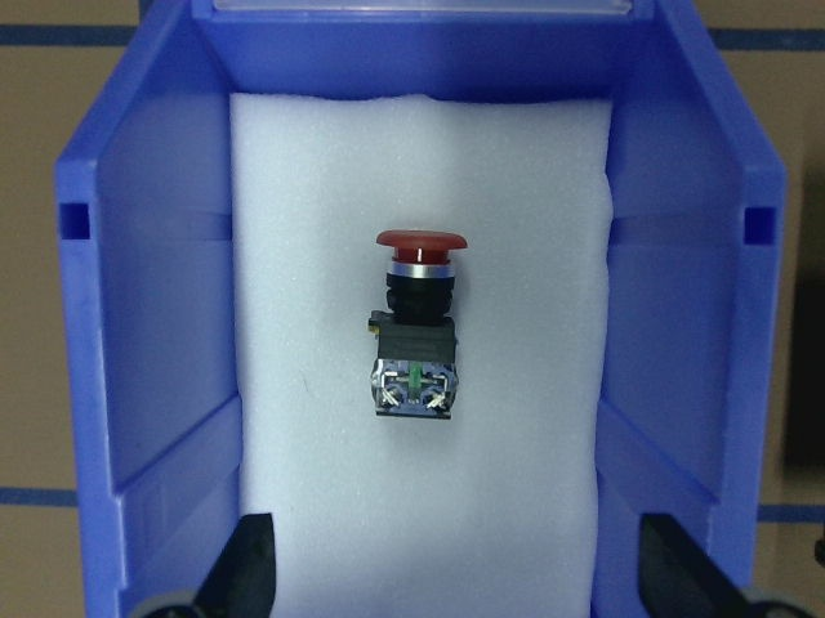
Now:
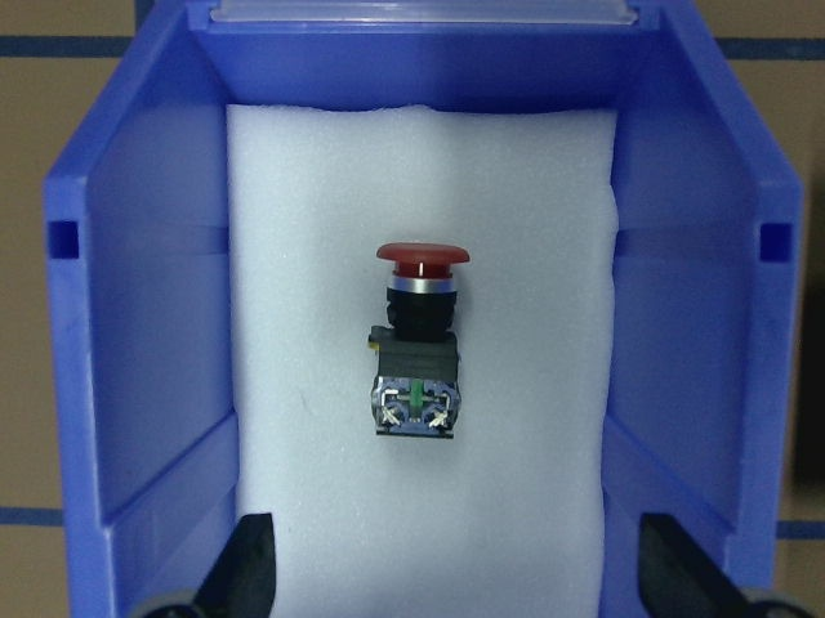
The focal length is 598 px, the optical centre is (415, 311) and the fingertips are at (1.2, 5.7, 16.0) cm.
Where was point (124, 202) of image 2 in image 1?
[131, 187]
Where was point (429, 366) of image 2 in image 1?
[427, 348]
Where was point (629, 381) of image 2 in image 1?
[622, 365]
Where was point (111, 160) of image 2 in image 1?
[119, 145]
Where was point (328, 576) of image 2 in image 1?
[329, 554]
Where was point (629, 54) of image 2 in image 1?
[624, 44]
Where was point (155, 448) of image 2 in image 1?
[163, 424]
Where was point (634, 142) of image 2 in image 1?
[629, 132]
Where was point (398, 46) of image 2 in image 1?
[399, 36]
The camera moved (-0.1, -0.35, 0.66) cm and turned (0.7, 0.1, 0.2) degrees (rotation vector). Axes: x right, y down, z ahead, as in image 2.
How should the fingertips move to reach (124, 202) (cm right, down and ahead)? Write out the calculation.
In image 1: (131, 187)
Lens distortion: small
Corrected for the turn = (131, 187) rotated by (-0.7, -0.1, -0.2) degrees = (130, 195)
Parallax in y = 195 − 202 = -7 px, too small to triangulate
Estimated depth ≈ 18.1 cm
Right of the camera = (x − centre x) × depth / focal length = (124 − 415) × 18.1 / 598 = -8.8 cm
Down from the camera = (y − centre y) × depth / focal length = (202 − 311) × 18.1 / 598 = -3.3 cm
Offset = (right, down, depth) − fingertips = (-8.8, -3.3, 18.1) − (1.2, 5.7, 16.0) = (-10.0, -9.0, 2.1) cm
Would the fingertips close on that exact spot? no
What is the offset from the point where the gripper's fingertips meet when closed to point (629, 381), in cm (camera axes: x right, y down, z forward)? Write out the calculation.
In image 1: (622, 365)
Lens distortion: small
Corrected for the turn = (622, 365) rotated by (-0.7, -0.1, -0.2) degrees = (621, 372)
Parallax in y = 372 − 381 = -9 px, too small to triangulate
Estimated depth ≈ 24.7 cm
Right of the camera = (x − centre x) × depth / focal length = (629 − 415) × 24.7 / 598 = 8.8 cm
Down from the camera = (y − centre y) × depth / focal length = (381 − 311) × 24.7 / 598 = 2.9 cm
Offset = (right, down, depth) − fingertips = (8.8, 2.9, 24.7) − (1.2, 5.7, 16.0) = (7.6, -2.8, 8.7) cm
Would the fingertips close on that exact spot? no
